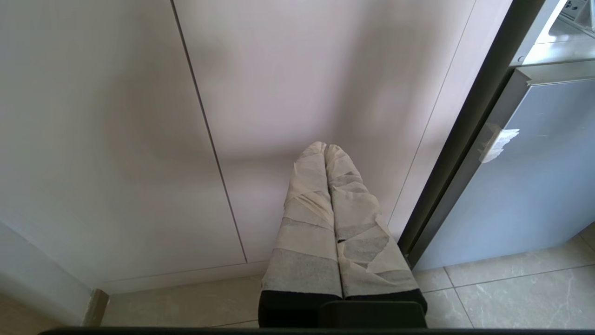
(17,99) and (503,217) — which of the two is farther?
(503,217)

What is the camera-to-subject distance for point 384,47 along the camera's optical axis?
1.695 feet

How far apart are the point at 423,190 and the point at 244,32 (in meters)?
0.715

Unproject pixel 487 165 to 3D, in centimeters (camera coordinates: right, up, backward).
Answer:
(41.8, 0.8, -67.0)

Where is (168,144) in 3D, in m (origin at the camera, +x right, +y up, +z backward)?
(-0.249, 0.046, -0.588)

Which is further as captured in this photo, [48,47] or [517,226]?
[517,226]

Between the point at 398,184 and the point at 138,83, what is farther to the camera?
the point at 398,184

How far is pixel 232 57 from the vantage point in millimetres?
482

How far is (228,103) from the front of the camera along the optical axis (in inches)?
21.38

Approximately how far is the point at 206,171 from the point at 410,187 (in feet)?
1.769

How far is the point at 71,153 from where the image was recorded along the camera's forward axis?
22.20 inches

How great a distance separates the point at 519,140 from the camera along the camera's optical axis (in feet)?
2.057

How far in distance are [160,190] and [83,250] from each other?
33.2cm

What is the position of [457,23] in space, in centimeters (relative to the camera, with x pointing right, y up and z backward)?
(26.5, 24.2, -50.7)

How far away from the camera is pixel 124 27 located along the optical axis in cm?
42.3

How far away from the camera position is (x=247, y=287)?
3.472 ft

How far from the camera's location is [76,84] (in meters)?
0.471

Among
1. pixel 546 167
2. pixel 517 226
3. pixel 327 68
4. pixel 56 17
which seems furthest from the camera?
pixel 517 226

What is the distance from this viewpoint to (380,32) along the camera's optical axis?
49.5 centimetres

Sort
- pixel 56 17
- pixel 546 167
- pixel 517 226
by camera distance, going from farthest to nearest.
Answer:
1. pixel 517 226
2. pixel 546 167
3. pixel 56 17

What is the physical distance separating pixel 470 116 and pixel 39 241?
1060 millimetres

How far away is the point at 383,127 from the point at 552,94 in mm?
295

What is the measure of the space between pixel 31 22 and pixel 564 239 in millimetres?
1549
